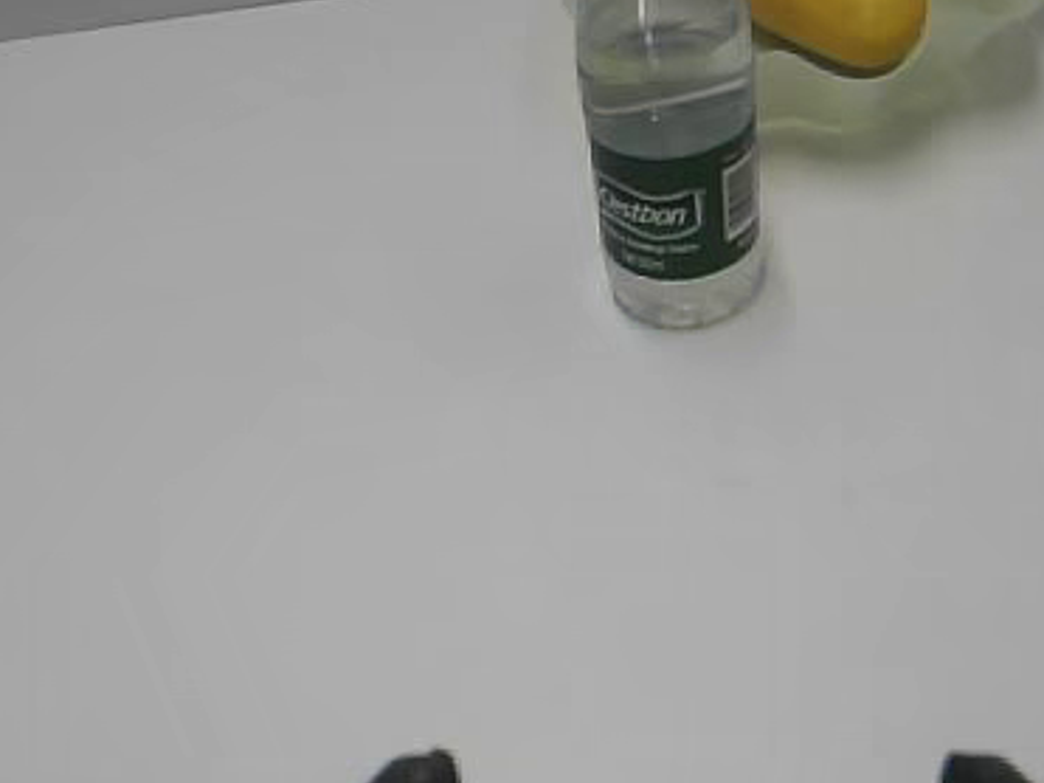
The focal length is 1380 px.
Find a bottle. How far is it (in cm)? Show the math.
Location: (668, 125)
Endpoints: (582, 100), (755, 78)
Size in the image = √((755 − 582)² + (100 − 78)²) = 174 px
Real size ≈ 5.7 cm
Distance from the camera = focal length × real size / size in the image = 1380 × 5.7 / 174 = 45.2 cm
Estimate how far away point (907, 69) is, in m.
0.56
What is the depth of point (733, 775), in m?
0.39
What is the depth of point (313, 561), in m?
0.45
